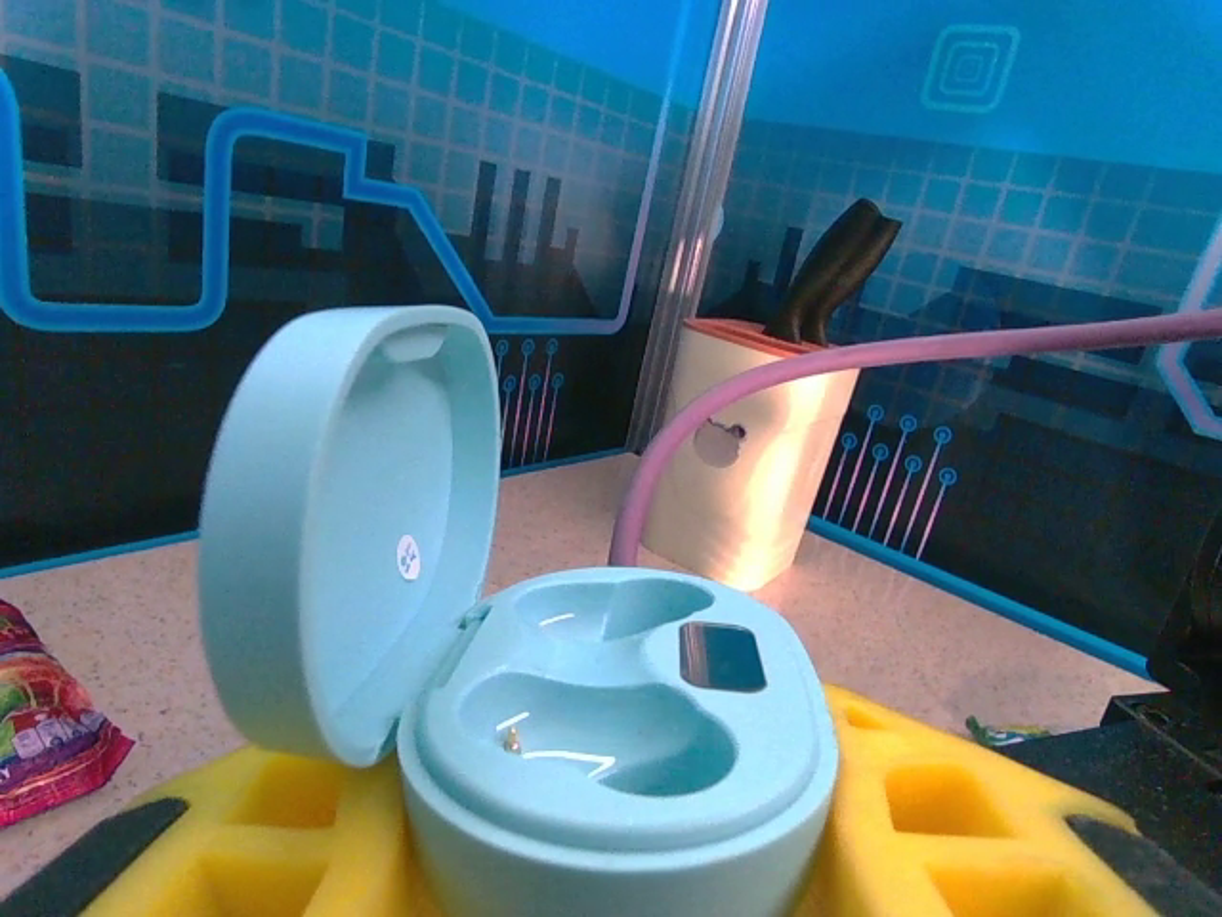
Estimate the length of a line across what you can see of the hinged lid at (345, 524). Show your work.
True size ~ 3.7 cm
Edges: (313, 753), (377, 309)
Size in the image = sqrt((377 - 313)**2 + (753 - 309)**2) = 449 px
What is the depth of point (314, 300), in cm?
57.9
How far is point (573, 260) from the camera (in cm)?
78.7
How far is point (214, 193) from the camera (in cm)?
49.9
